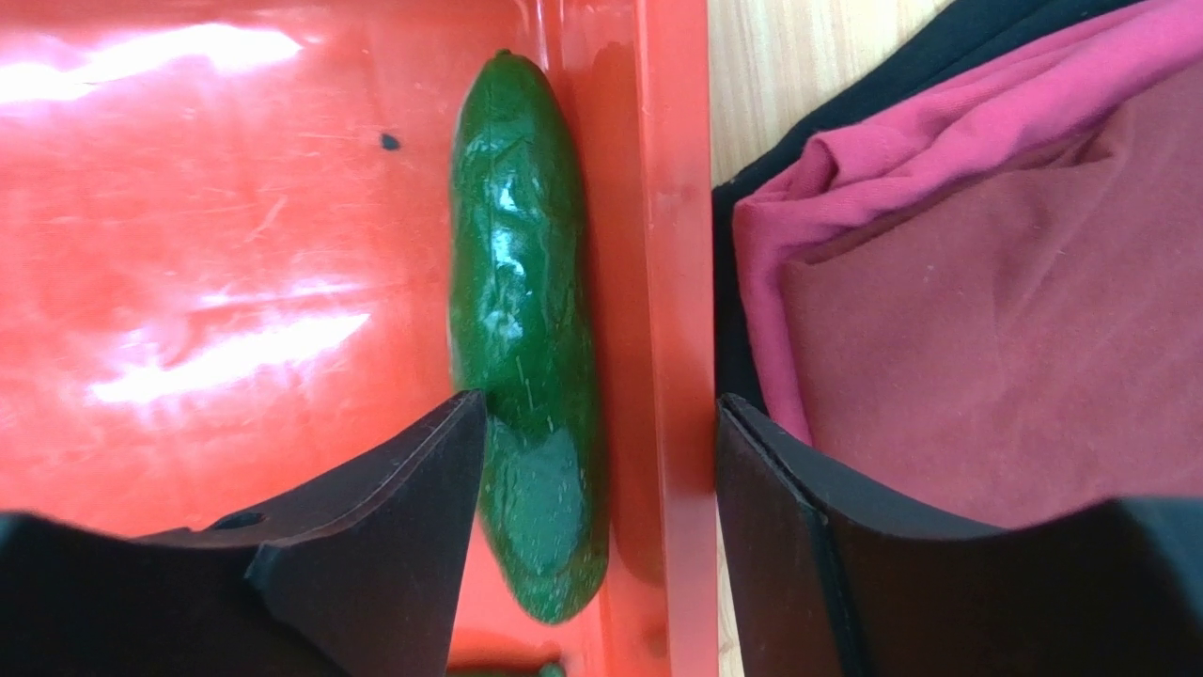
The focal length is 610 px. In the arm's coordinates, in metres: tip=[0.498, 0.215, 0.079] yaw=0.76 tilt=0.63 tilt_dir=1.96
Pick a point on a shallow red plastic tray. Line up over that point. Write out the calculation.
Shallow red plastic tray: pixel (211, 283)
Going straight down, the gripper lands at: (584, 395)
Offset right in the picture: about -0.098 m
Offset up in the picture: about 0.026 m
Picture right, in the arm's axes = (cos(yaw), sin(yaw)) = (cos(0.76), sin(0.76)) = (0.725, 0.689)
Picture up, in the arm's axes = (-sin(yaw), cos(yaw)) = (-0.689, 0.725)
Move = offset right * picture right + offset up * picture up = -0.098 * (0.725, 0.689) + 0.026 * (-0.689, 0.725) = (-0.089, -0.049) m
Goal = tip + move = (0.498, 0.215) + (-0.089, -0.049) = (0.409, 0.166) m
Distance to move = sqrt((-0.089)^2 + (-0.049)^2) = 0.102 m
Lined up before moving (within 0.02 m)? 0.102 >= 0.02, so no
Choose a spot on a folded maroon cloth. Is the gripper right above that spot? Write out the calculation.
Folded maroon cloth: pixel (989, 283)
Going straight down, the gripper lands at: (584, 395)
Offset right in the picture: about 0.118 m
Offset up in the picture: about 0.022 m
Picture right, in the arm's axes = (cos(yaw), sin(yaw)) = (cos(0.76), sin(0.76)) = (0.725, 0.689)
Picture up, in the arm's axes = (-sin(yaw), cos(yaw)) = (-0.689, 0.725)
Move = offset right * picture right + offset up * picture up = 0.118 * (0.725, 0.689) + 0.022 * (-0.689, 0.725) = (0.070, 0.097) m
Goal = tip + move = (0.498, 0.215) + (0.070, 0.097) = (0.568, 0.312) m
Distance to move = sqrt(0.070^2 + 0.097^2) = 0.120 m
Lined up (within 0.02 m)? 0.120 >= 0.02, so no
